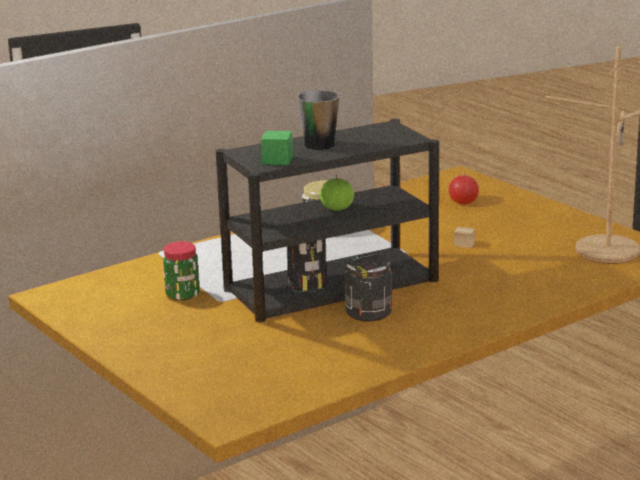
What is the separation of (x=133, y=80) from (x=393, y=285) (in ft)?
2.737

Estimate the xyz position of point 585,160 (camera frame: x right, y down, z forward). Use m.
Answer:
(1.079, -0.323, 5.732)

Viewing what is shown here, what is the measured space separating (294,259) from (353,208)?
0.156 metres

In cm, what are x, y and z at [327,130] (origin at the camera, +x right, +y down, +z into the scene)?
(1.4, -19.8, 254.5)

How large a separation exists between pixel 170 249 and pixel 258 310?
219 millimetres

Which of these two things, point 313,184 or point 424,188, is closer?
point 313,184

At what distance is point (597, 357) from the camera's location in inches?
161.96

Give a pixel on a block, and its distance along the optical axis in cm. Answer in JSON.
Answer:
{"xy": [464, 237], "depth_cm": 284.2}

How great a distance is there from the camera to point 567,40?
22.966 feet

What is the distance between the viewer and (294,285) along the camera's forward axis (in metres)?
2.614

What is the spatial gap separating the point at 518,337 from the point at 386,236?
0.506 metres

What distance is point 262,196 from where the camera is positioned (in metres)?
3.419

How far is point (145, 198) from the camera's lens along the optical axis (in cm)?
321.7

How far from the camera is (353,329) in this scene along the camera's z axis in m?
2.510

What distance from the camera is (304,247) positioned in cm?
257.6

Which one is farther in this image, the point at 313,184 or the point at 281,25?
the point at 281,25

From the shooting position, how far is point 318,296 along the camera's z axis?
260.0 cm

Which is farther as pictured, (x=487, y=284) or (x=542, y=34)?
(x=542, y=34)
